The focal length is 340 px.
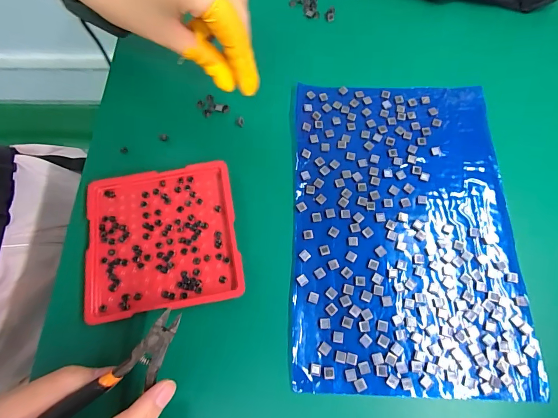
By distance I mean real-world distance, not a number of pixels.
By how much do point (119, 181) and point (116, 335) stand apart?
0.11 m

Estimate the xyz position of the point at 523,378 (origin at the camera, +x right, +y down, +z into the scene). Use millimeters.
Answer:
(143, 99, 199)

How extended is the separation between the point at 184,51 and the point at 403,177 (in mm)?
175

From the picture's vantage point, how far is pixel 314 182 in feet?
0.82

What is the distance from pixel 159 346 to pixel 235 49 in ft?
0.58

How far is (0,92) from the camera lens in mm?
1181

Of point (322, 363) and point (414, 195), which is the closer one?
point (322, 363)

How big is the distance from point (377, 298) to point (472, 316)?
0.192ft

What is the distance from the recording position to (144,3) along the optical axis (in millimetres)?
186

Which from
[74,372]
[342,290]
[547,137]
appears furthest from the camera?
[547,137]

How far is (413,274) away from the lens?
0.739 ft

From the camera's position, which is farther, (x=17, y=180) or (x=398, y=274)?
(x=17, y=180)

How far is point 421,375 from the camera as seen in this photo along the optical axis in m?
0.20

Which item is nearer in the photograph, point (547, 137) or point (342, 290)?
point (342, 290)

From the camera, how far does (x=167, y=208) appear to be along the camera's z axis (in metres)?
0.25

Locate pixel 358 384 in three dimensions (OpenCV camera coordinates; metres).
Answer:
(0.047, 0.103, 0.200)

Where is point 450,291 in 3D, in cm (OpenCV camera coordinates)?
(11.1, 5.3, 22.0)

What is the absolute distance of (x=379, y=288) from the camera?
0.22 m

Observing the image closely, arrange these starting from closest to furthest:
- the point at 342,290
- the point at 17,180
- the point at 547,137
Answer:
the point at 342,290 < the point at 547,137 < the point at 17,180

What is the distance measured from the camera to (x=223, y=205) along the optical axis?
245 millimetres

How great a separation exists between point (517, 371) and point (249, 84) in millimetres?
244

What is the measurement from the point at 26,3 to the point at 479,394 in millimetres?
1286

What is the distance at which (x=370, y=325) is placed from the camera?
21.3cm
